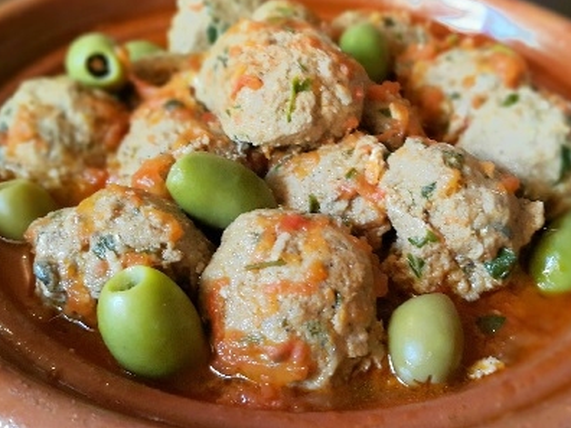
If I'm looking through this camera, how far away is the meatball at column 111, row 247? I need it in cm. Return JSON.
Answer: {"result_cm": 26.1}
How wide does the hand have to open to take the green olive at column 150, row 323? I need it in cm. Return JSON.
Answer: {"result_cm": 2.0}
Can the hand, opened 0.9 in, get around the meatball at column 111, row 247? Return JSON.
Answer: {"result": false}
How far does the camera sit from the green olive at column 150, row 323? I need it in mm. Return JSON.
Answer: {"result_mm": 245}
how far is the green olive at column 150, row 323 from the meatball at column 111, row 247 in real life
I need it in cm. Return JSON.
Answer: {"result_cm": 2.5}
